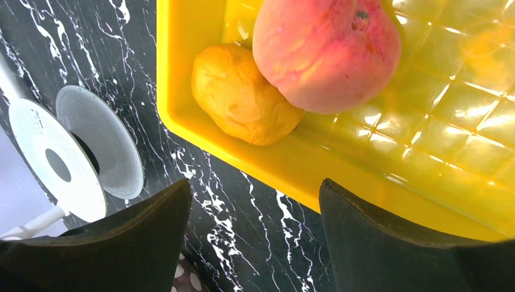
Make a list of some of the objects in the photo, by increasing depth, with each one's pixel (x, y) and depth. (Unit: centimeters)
- pink peach: [324, 56], 12.4 cm
- yellow plastic bin: [435, 149], 18.3 cm
- white round spool: [61, 163], 36.8 cm
- white round spool: [82, 113], 39.6 cm

